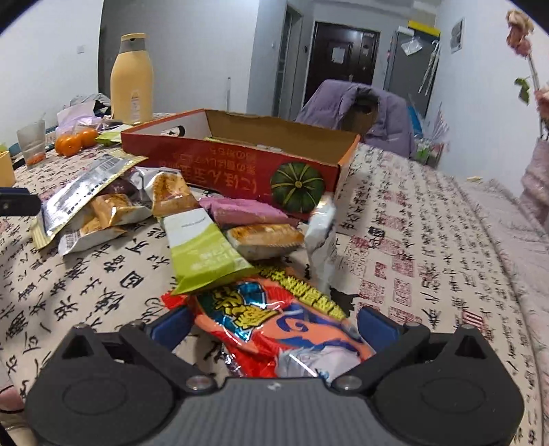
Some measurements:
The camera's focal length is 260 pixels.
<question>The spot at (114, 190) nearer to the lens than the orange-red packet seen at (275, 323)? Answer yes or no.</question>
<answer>no</answer>
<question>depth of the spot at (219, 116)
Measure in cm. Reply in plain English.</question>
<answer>Along the camera's viewing axis, the spot at (219, 116) is 47.3 cm out.</answer>
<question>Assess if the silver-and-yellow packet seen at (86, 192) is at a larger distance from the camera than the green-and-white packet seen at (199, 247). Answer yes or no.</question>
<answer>yes</answer>
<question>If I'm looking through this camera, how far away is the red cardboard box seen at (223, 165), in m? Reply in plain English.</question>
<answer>The red cardboard box seen at (223, 165) appears at a camera distance of 0.275 m.</answer>
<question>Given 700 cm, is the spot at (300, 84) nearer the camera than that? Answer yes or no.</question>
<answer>yes</answer>
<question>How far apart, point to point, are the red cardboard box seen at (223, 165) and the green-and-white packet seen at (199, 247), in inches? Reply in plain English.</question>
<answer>The Euclidean distance from the red cardboard box seen at (223, 165) to the green-and-white packet seen at (199, 247) measures 5.3 in.</answer>
